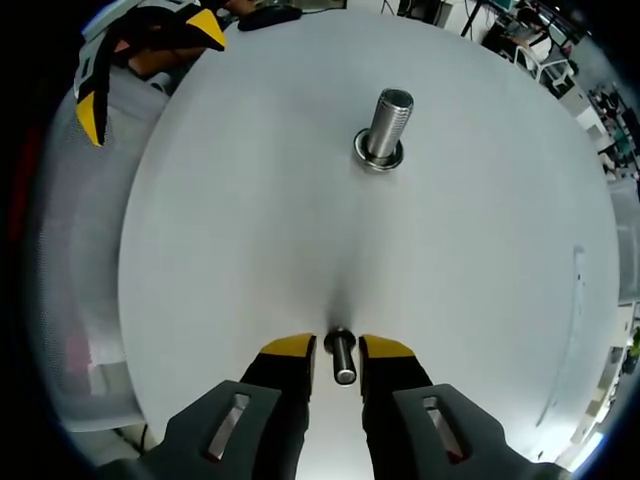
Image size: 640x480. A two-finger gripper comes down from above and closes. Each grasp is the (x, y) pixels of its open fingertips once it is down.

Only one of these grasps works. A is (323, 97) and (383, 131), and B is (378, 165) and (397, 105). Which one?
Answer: B

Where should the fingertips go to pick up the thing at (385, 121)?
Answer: [[353, 138], [414, 124]]

